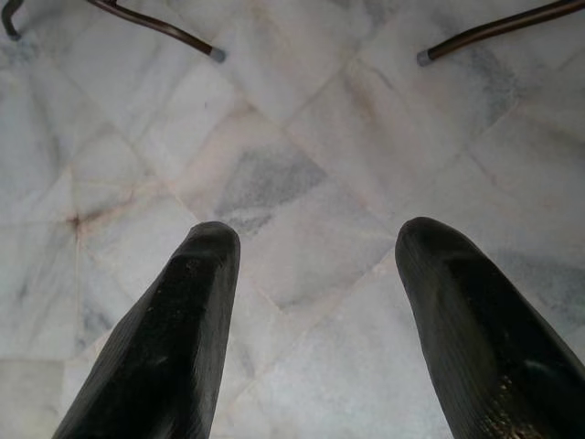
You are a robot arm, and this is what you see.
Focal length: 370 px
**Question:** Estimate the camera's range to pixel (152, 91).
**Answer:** 84.6 centimetres.

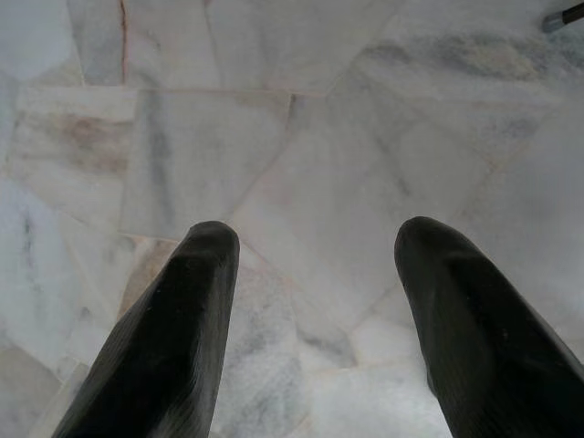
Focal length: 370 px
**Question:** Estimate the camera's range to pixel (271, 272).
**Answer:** 69.6 centimetres.

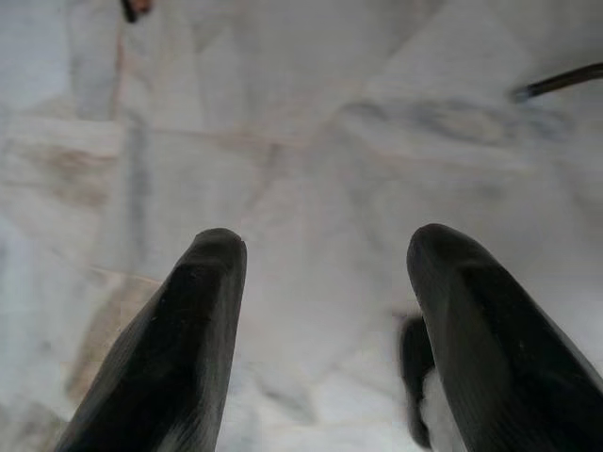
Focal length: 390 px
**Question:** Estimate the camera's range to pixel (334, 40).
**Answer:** 81.1 centimetres.

